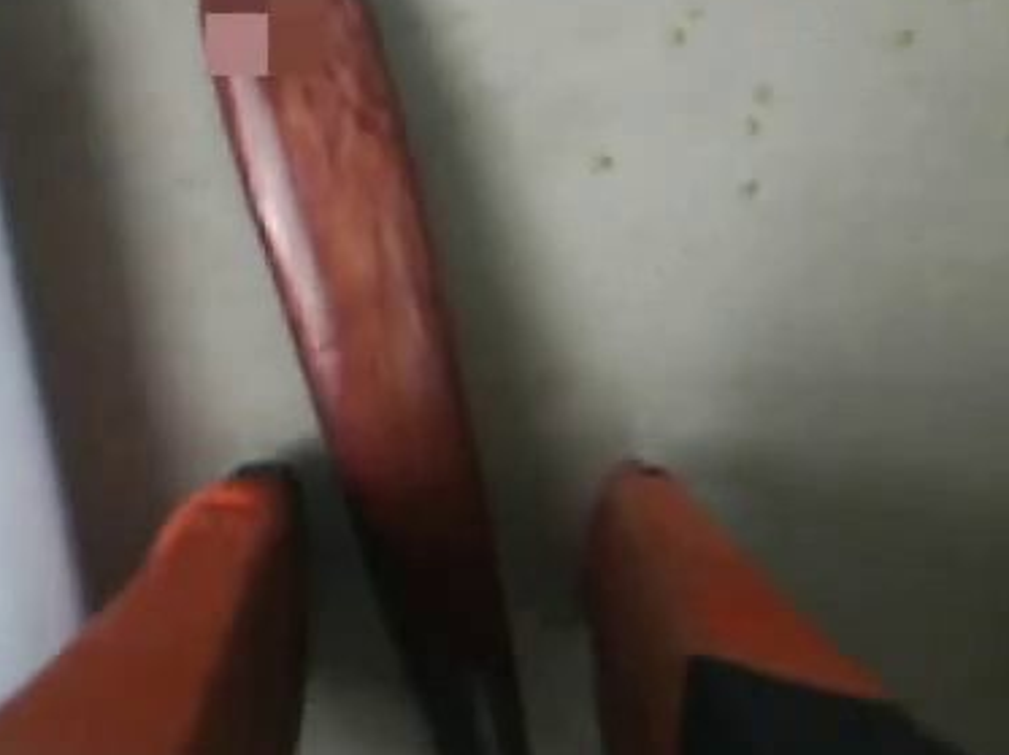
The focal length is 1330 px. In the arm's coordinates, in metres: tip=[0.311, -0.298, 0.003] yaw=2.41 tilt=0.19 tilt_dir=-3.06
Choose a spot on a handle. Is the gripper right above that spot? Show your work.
Handle: at (328, 158)
Going straight down, the gripper lands at: (463, 559)
Offset right in the image ~ -0.011 m
Offset up in the image ~ 0.038 m
Image right, in the arm's axes = (cos(yaw), sin(yaw)) = (cos(2.41), sin(2.41)) = (-0.744, 0.668)
Image up, in the arm's axes = (-sin(yaw), cos(yaw)) = (-0.668, -0.744)
Move = offset right * image right + offset up * image up = -0.011 * (-0.744, 0.668) + 0.038 * (-0.668, -0.744) = (-0.017, -0.036) m
New position = tip + move = (0.311, -0.298) + (-0.017, -0.036) = (0.294, -0.334) m
Distance to move = sqrt((-0.017)**2 + (-0.036)**2) = 0.040 m
Lined up (within 0.02 m)? 0.040 >= 0.02, so no
